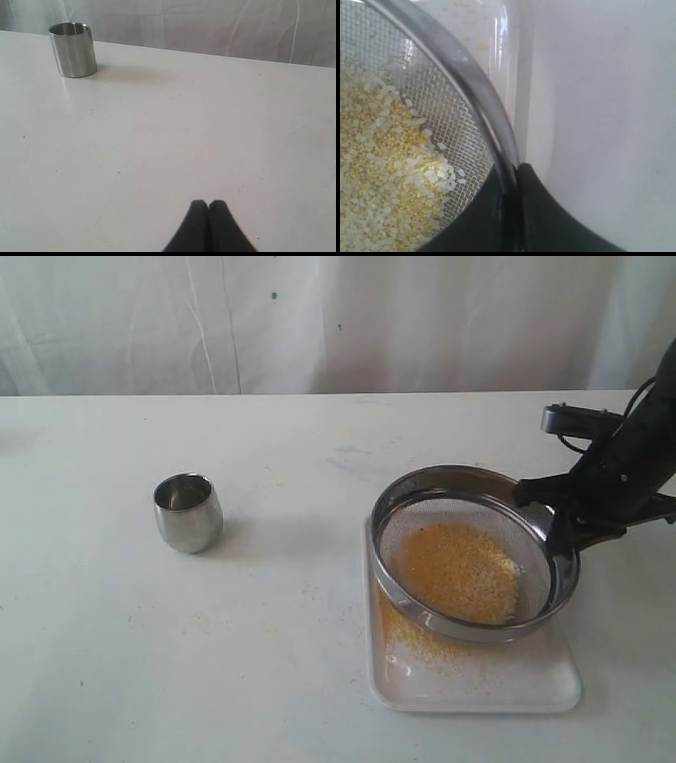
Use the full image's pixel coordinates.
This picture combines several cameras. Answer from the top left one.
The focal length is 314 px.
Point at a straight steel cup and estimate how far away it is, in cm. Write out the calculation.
Pixel: (73, 48)
Edge pixels: (68, 22), (78, 77)
Size in pixels = sqrt((78 - 68)**2 + (77 - 22)**2) = 56 px
True size ~ 11.0 cm
Distance = focal length * true size / size in pixels = 314 * 11.0 / 56 = 61.7 cm
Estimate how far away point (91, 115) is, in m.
0.493
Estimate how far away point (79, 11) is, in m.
0.823
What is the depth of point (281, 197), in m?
0.372
